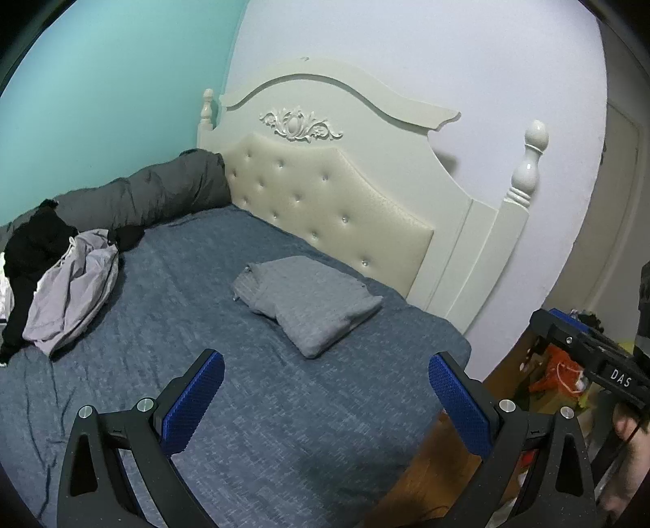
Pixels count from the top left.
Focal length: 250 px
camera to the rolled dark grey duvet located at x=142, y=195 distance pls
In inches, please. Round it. 29 in.
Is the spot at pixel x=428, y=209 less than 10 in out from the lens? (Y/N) N.
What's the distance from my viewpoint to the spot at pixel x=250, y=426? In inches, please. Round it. 14 in.
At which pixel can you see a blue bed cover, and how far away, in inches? x=252, y=410, 15 in
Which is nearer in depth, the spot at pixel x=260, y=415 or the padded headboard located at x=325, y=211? The spot at pixel x=260, y=415.
